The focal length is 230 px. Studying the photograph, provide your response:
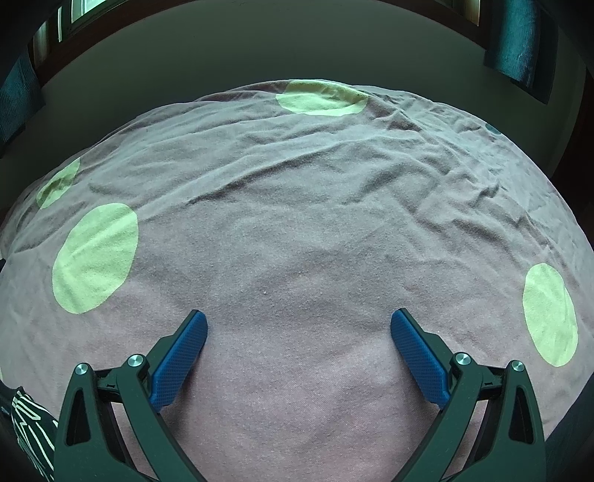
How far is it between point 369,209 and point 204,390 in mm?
134

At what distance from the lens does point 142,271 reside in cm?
11.0

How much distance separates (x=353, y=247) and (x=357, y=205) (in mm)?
31

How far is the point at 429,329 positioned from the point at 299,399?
0.238 feet

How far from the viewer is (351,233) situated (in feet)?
0.41

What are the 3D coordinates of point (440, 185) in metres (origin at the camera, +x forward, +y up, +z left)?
(0.149, 0.050, -0.111)

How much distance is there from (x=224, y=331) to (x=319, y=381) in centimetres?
5.0

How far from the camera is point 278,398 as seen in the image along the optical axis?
8.2 cm

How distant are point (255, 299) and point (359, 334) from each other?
53mm

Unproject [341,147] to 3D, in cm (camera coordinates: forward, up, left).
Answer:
(16.3, 8.0, -3.3)

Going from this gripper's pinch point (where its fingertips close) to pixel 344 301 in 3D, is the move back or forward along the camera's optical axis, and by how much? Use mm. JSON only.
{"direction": "back", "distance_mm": 22}

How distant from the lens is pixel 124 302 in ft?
0.32

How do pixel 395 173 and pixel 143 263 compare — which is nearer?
pixel 143 263

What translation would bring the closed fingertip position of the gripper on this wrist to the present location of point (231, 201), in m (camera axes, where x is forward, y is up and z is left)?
(0.008, 0.066, 0.044)

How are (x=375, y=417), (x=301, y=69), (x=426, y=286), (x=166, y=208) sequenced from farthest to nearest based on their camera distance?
(x=301, y=69) → (x=166, y=208) → (x=426, y=286) → (x=375, y=417)

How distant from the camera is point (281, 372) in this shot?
0.296 ft

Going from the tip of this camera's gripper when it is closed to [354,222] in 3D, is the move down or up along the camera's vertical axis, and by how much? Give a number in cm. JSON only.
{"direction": "up", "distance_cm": 5.2}

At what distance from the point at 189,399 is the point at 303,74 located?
0.43m

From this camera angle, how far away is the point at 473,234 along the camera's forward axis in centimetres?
12.6

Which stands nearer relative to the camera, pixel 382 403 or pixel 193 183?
pixel 382 403

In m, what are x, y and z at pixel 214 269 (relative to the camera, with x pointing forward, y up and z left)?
(0.114, -0.011, 0.045)

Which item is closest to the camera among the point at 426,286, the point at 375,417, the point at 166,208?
the point at 375,417

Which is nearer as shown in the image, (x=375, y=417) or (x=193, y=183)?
(x=375, y=417)

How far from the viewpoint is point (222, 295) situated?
107mm

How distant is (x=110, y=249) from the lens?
0.379 ft

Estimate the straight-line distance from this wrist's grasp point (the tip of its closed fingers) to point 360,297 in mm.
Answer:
38

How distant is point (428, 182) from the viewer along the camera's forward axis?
149mm
